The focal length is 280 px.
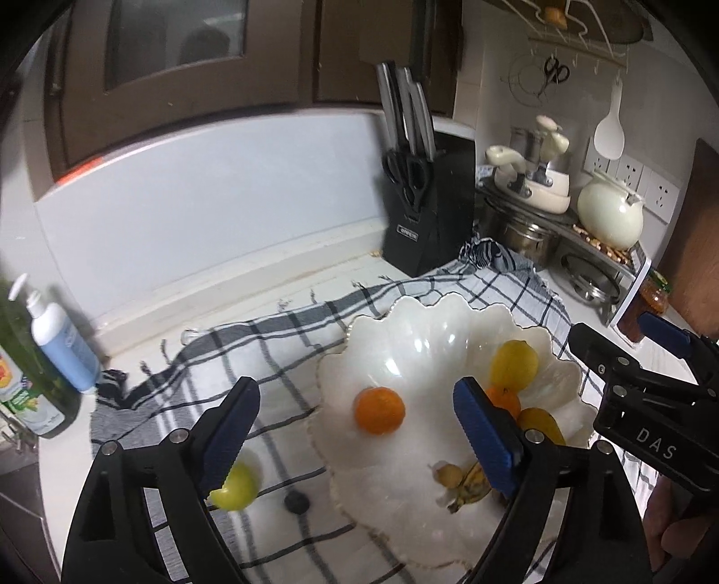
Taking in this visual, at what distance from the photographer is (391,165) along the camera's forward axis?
1.188ft

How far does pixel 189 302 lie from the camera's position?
33.7 centimetres

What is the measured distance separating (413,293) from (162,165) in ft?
1.237

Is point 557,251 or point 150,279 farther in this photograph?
point 557,251

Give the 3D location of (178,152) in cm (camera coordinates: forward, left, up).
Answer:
(23.1, 20.2, 17.5)

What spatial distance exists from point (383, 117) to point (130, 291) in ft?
1.472

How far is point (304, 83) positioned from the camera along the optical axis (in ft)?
1.027

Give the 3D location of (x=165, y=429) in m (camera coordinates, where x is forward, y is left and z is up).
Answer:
(0.227, 0.209, -0.136)

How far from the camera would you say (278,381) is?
29.3cm

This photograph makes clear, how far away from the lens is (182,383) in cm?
27.4

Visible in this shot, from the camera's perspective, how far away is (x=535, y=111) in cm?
40.1

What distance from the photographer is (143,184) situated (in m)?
0.225

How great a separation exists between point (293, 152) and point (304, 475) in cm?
37.6

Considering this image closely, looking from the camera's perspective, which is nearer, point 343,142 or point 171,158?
point 171,158

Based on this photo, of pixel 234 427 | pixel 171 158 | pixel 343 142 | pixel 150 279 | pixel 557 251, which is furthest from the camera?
pixel 557 251

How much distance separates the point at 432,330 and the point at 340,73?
1.367ft

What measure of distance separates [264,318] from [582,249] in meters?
0.687

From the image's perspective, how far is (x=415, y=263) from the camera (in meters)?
0.435

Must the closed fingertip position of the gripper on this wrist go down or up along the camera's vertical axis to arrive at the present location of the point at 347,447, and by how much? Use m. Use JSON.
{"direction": "down", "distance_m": 0.084}

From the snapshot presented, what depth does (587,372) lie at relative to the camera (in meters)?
0.301

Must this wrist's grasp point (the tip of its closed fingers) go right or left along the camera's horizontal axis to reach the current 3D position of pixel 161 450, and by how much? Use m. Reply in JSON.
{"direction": "left", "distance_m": 0.057}

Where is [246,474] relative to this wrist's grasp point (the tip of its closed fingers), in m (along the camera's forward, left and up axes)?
(0.052, 0.089, -0.103)

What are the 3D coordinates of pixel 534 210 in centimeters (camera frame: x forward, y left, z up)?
(42.3, -33.7, 18.0)

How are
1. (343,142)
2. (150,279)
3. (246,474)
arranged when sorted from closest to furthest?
(246,474) → (150,279) → (343,142)

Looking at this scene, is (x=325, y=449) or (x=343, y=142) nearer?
(x=325, y=449)

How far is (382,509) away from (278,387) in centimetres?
17.1

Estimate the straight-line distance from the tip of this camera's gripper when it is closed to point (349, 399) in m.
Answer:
0.128
